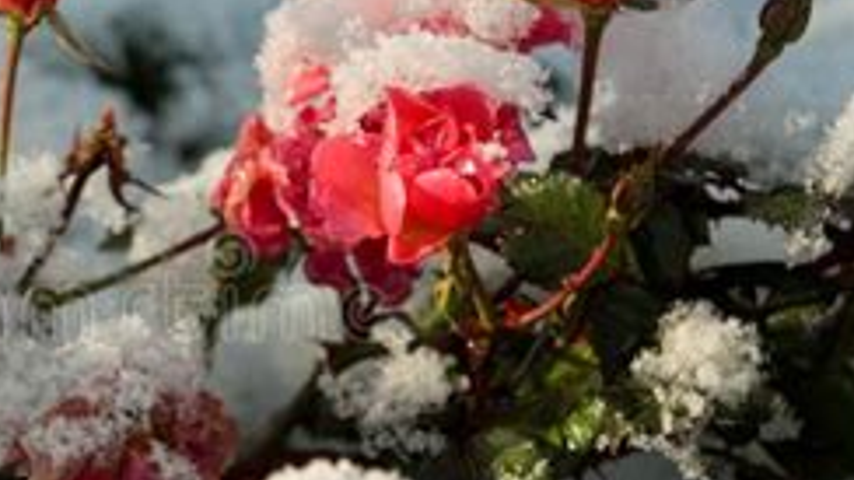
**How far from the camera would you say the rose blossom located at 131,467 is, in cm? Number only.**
80.7

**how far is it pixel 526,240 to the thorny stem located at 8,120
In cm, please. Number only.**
13.7

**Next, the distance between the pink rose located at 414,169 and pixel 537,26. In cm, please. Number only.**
7.6

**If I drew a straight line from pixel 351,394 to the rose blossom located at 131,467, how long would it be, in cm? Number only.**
9.6

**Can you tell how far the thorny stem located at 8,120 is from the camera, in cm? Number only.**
89.7

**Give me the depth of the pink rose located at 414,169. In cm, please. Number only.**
79.3

